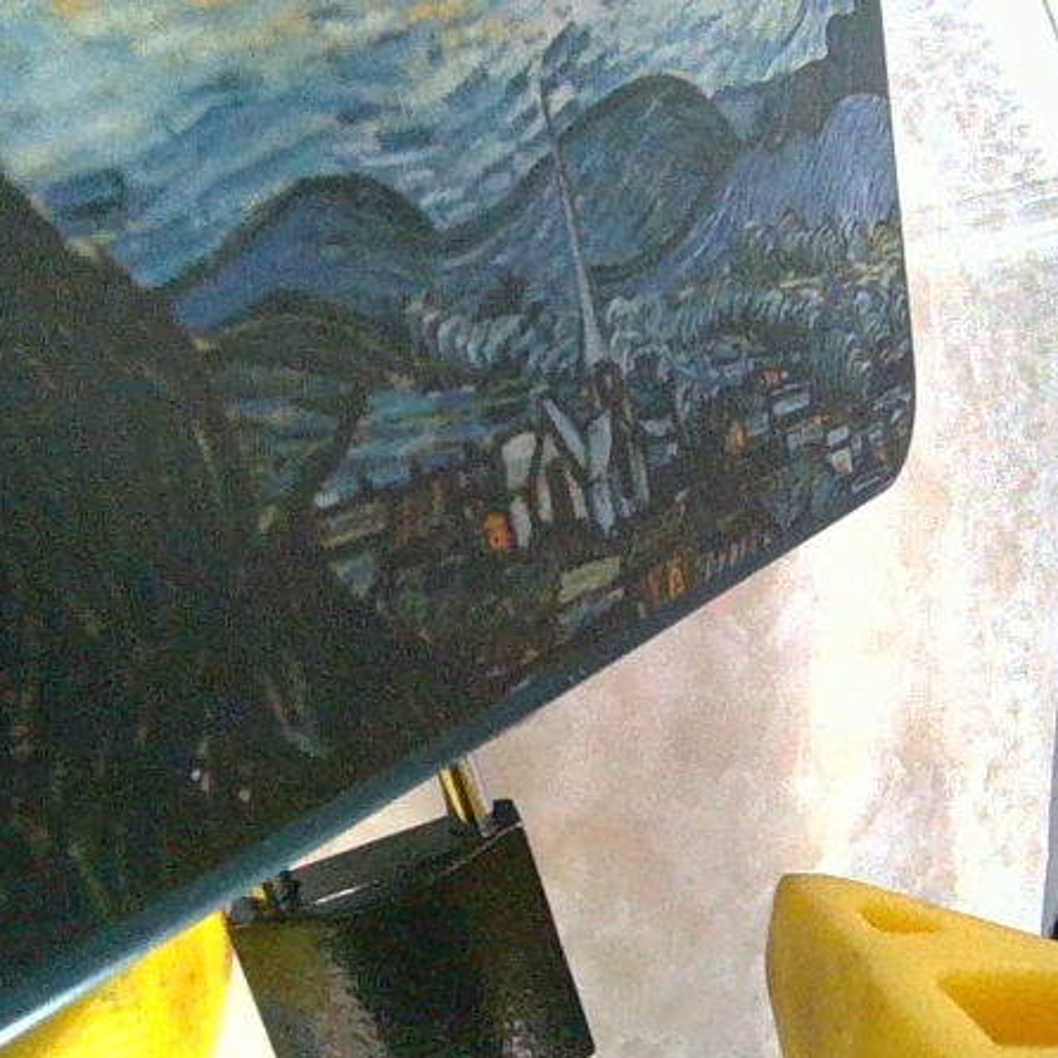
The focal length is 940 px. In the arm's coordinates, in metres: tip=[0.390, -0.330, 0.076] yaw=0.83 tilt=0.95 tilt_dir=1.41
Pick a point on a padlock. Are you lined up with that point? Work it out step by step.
Padlock: pixel (404, 959)
Where the gripper would land if it went straight down: (500, 917)
Gap right in the picture ≈ -0.013 m
Gap up in the picture ≈ 0.000 m
Picture right, in the arm's axes = (cos(yaw), sin(yaw)) = (cos(0.83), sin(0.83)) = (0.675, 0.738)
Picture up, in the arm's axes = (-sin(yaw), cos(yaw)) = (-0.738, 0.675)
Move = gap right × picture right + gap up × picture up = -0.013 × (0.675, 0.738) + 0.000 × (-0.738, 0.675) = (-0.009, -0.010) m
New position = tip + move = (0.390, -0.330) + (-0.009, -0.010) = (0.381, -0.340) m
Length of the move = √((-0.009)² + (-0.010)²) = 0.013 m
Lined up (within 0.02 m)? 0.013 < 0.02, so yes
